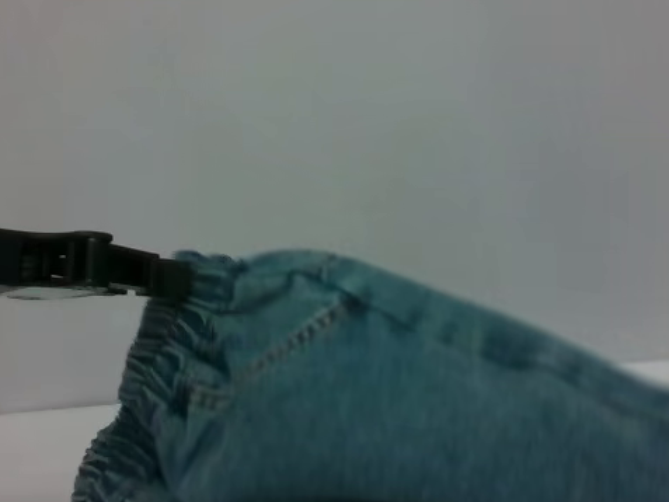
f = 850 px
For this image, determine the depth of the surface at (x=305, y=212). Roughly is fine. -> Depth: 55 centimeters.
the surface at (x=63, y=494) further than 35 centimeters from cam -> yes
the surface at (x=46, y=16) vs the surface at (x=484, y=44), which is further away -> The surface at (x=46, y=16) is more distant.
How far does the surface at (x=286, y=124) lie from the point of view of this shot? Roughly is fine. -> Approximately 53 centimeters.
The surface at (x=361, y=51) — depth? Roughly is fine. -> About 49 centimeters.
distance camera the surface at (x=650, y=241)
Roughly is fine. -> Roughly 46 centimeters from the viewpoint.
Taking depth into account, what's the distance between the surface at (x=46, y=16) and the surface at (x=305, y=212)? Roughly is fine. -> 23 centimeters or so.
